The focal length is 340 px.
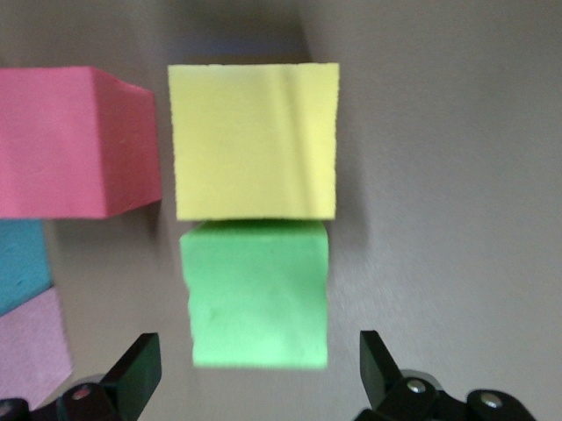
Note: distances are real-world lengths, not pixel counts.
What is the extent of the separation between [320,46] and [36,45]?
152 mm

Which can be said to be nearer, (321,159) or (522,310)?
(321,159)

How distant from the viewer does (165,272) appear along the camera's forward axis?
7.97 inches

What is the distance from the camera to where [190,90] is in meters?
0.122

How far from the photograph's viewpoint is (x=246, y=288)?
0.447ft

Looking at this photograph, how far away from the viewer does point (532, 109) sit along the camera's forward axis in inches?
6.93

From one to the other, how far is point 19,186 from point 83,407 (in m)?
0.087

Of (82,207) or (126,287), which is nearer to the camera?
(82,207)

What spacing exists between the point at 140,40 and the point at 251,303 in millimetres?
148

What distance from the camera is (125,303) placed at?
0.680ft

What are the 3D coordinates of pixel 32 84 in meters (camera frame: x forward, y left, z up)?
(0.124, 0.092, 0.047)

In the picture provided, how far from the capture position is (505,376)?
206mm

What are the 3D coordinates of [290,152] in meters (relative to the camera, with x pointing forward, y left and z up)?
(0.125, -0.003, 0.022)

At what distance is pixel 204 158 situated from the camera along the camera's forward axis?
4.97 inches

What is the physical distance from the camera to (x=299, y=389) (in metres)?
0.214

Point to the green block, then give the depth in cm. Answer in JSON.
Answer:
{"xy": [256, 294], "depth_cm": 13.7}

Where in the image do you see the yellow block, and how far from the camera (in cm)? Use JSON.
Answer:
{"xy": [255, 141], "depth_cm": 12.5}

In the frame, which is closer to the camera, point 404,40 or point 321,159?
point 321,159

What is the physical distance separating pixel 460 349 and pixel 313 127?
170mm
